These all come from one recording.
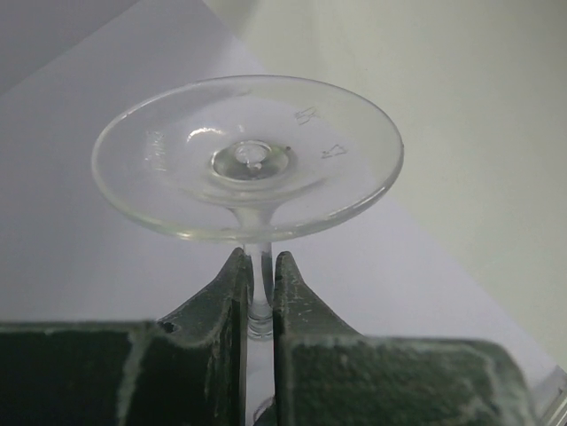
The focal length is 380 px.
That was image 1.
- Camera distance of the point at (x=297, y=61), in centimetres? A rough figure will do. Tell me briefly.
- 81 centimeters, roughly.
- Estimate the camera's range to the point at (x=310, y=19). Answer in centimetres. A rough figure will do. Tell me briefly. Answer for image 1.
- It's roughly 84 centimeters from the lens.
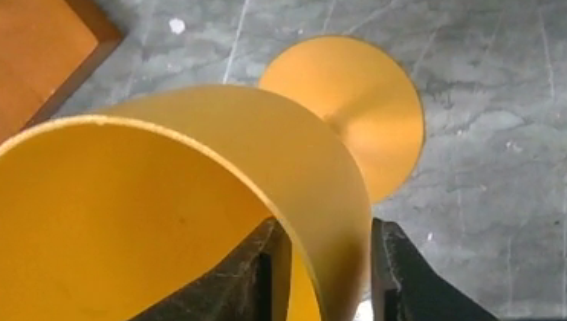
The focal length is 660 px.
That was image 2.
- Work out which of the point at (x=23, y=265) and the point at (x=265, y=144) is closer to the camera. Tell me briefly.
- Looks like the point at (x=265, y=144).
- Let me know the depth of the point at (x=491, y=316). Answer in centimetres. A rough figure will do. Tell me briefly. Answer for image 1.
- Roughly 66 centimeters from the viewpoint.
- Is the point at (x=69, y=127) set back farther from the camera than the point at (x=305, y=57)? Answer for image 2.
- No
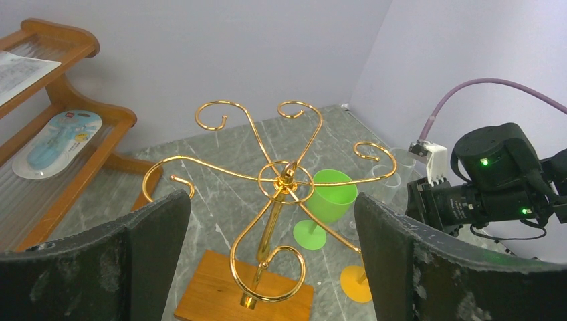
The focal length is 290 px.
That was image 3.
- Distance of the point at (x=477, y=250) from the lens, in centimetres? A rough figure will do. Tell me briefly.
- 8 centimeters, roughly.
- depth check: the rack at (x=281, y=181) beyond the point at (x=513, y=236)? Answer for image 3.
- No
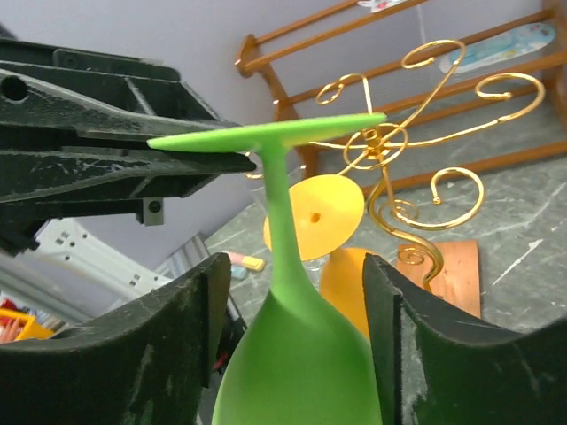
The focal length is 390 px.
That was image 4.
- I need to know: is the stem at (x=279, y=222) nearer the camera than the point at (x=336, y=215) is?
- Yes
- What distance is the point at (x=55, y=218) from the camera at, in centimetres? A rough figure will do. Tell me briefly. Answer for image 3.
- I'd say 37 centimeters.
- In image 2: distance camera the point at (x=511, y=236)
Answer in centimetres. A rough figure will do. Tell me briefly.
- About 27 centimeters.
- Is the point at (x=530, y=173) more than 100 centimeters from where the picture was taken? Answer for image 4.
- No
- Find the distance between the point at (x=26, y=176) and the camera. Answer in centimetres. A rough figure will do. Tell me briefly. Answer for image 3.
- That's 41 centimeters.
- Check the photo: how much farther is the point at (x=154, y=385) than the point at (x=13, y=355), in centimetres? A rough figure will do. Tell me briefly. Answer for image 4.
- by 4 centimeters
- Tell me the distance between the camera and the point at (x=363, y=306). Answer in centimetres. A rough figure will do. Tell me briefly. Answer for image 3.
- Its depth is about 54 centimeters.
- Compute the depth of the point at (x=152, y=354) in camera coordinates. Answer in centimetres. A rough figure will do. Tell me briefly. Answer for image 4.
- I'd say 8 centimeters.
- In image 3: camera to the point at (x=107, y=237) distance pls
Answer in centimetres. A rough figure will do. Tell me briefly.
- Depth: 8 centimeters.
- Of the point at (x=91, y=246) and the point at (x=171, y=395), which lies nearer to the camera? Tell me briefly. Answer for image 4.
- The point at (x=171, y=395), I think.
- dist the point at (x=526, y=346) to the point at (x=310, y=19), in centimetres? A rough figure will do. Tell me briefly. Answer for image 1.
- ~77 centimeters
